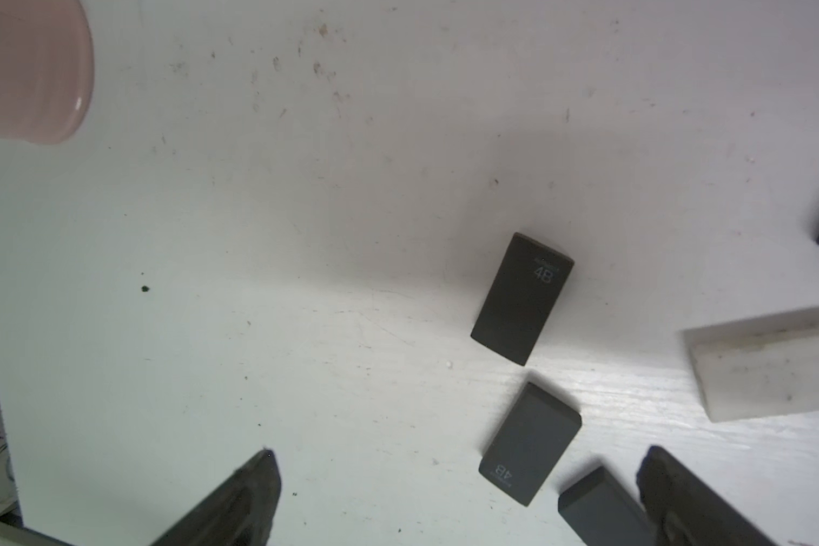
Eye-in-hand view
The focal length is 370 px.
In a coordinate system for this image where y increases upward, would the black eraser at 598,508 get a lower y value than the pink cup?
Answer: yes
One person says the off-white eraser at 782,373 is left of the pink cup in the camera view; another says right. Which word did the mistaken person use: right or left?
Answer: left
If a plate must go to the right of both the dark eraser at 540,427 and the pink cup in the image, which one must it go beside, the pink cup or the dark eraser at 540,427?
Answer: the dark eraser
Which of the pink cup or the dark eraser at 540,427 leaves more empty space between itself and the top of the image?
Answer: the dark eraser
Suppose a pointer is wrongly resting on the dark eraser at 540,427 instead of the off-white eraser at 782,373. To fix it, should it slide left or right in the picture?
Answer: right
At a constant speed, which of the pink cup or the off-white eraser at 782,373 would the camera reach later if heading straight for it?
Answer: the pink cup
